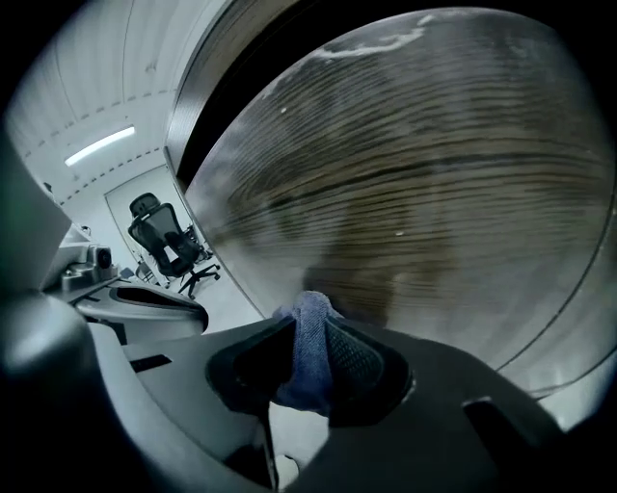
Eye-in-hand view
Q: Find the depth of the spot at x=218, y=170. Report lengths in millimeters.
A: 97 mm, roughly.
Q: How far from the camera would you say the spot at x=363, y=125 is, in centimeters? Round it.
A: Approximately 4 cm.
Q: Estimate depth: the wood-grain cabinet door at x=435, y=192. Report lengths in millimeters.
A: Estimated at 43 mm.
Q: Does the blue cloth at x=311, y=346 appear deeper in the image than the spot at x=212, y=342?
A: Yes.
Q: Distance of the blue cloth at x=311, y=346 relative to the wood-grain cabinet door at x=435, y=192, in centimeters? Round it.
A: About 11 cm.
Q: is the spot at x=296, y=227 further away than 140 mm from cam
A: No.
